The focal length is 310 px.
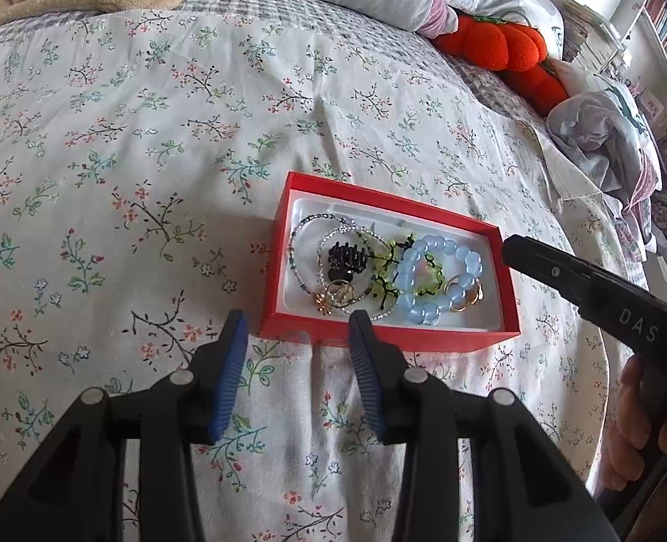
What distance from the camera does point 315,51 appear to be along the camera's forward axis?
31.9 cm

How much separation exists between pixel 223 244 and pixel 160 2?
347mm

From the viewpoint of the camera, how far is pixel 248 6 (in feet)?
1.025

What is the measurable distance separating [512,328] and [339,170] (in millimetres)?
196

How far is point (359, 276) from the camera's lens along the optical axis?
193mm

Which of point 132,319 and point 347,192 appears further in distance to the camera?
point 347,192

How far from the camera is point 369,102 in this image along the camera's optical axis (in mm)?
350

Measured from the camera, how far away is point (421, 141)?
1.202ft

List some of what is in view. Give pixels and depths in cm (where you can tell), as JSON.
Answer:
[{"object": "pale blue garment", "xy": [603, 138]}, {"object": "red box", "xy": [426, 338], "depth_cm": 18.4}, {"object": "black hair clip", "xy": [347, 259], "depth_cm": 17.7}, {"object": "blue bead bracelet", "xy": [438, 278]}]

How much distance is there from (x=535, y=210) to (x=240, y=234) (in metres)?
0.424

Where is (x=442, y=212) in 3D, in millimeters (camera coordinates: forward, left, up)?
(214, -81, 41)

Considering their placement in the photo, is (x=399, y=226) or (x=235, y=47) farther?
(x=235, y=47)

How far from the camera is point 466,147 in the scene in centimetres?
40.0

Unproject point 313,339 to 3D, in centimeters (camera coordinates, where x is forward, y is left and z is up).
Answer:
(18.7, 1.2, -4.3)

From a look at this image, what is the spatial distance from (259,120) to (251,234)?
14.8 cm

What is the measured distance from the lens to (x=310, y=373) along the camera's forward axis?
19.3cm

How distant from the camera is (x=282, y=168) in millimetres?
245

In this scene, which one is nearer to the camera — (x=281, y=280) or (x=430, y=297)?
(x=281, y=280)
